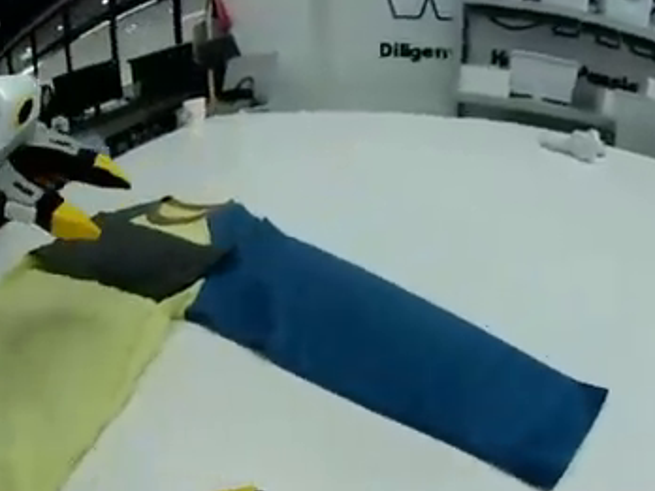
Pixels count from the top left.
* **farther item, the garment near x=394, y=354 vs point x=187, y=471:** garment near x=394, y=354
* **depth at point x=319, y=181 (cm):** 56.7
* **point x=202, y=91 depth estimate (cm):** 266.6
